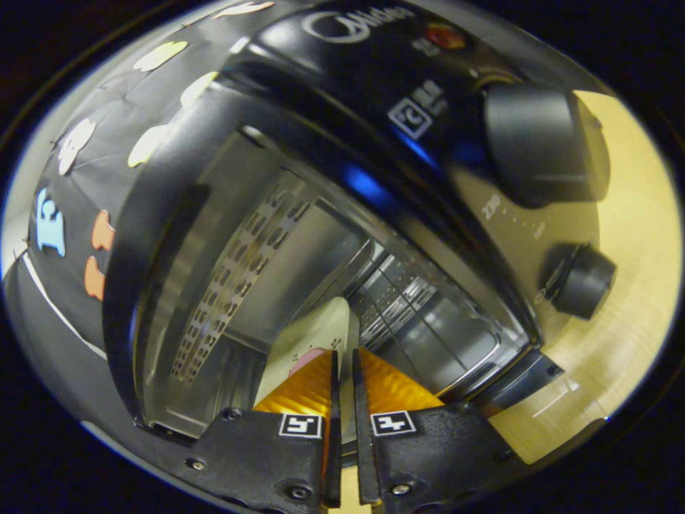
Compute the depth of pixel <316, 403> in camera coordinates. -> 7.5 centimeters
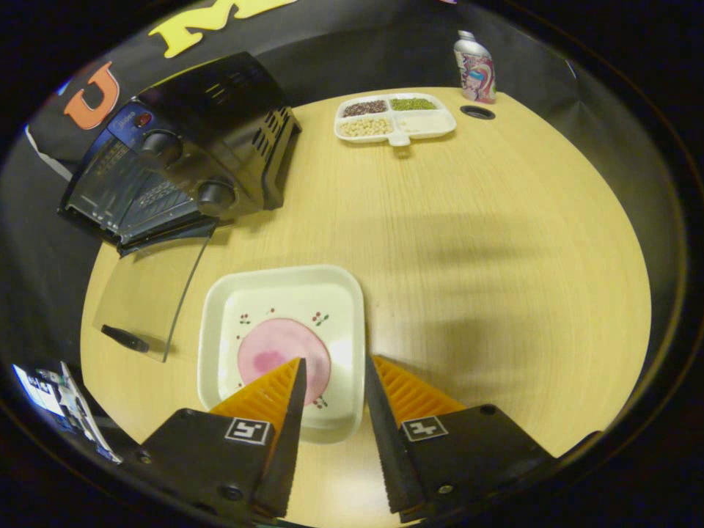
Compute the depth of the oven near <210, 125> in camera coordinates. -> 13.6 centimeters
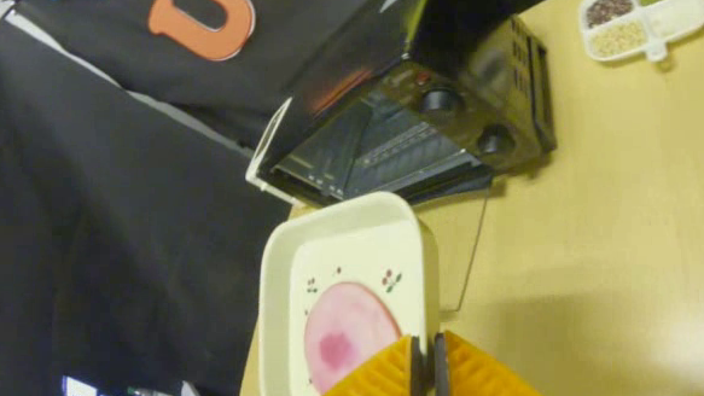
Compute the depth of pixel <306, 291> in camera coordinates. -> 23.7 centimeters
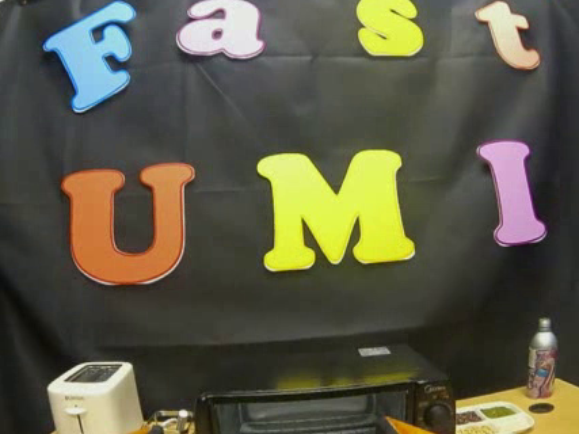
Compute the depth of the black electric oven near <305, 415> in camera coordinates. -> 66.5 centimeters
